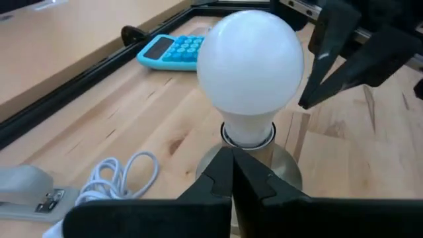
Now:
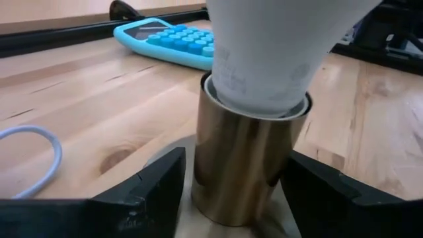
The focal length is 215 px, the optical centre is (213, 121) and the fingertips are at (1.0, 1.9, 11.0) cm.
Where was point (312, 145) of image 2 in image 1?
[290, 110]
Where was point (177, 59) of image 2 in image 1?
[188, 68]
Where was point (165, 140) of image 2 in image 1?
[198, 129]
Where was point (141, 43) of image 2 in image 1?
[159, 62]
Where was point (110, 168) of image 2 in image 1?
[175, 151]
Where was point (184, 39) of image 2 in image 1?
[189, 51]
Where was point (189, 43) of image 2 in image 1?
[193, 54]
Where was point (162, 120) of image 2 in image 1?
[192, 117]
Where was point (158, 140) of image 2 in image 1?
[194, 130]
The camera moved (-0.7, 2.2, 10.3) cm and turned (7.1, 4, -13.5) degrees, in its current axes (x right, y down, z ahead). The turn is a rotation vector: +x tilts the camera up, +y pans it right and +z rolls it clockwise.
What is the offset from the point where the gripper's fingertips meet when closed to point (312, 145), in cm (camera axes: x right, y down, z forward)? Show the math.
Match in image 1: (290, 110)
Lens distortion: small
With the camera's turn undone = (290, 110) rotated by (-7.1, -4, 13.5) degrees = (271, 153)
Parallax in x = 271 − 312 = -41 px
Pixels from centre = 271 − 213 = 58 px
Depth = (focal length × move right − pixels from centre × move ahead) ÷ parallax = (215 × (-0.7) − 58 × 10.3) ÷ (-41) = (-150.5 − 597.4) ÷ (-41) = -747.9 ÷ (-41) = 18.2 cm
Right of the camera = (x − centre x) × depth ÷ focal length = (312 − 213) × 18.2 ÷ 215 = 8.4 cm
Down from the camera = (y − centre y) × depth ÷ focal length = (145 − 121) × 18.2 ÷ 215 = 2.0 cm
From the fingertips = (right, down, depth) − fingertips = (8.4, 2.0, 18.2) − (1.0, 1.9, 11.0) = (7.4, 0.1, 7.2) cm
Between the fingers? no
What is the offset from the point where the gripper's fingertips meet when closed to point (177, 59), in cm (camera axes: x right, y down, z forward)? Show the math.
Match in image 1: (188, 68)
Lens distortion: small
With the camera's turn undone = (188, 68) rotated by (-7.1, -4, 13.5) degrees = (183, 89)
Parallax in y = 89 − 59 = 30 px
Pixels from centre = 89 − 121 = -32 px
Depth = (focal length × move down − pixels from centre × move ahead) ÷ parallax = (215 × 2.2 − (-32) × 10.3) ÷ 30 = (473 − (-329.6)) ÷ 30 = 802.6 ÷ 30 = 26.8 cm
Right of the camera = (x − centre x) × depth ÷ focal length = (177 − 213) × 26.8 ÷ 215 = -4.5 cm
Down from the camera = (y − centre y) × depth ÷ focal length = (59 − 121) × 26.8 ÷ 215 = -7.7 cm
From the fingertips = (right, down, depth) − fingertips = (-4.5, -7.7, 26.8) − (1.0, 1.9, 11.0) = (-5.5, -9.6, 15.8) cm
Between the fingers? no
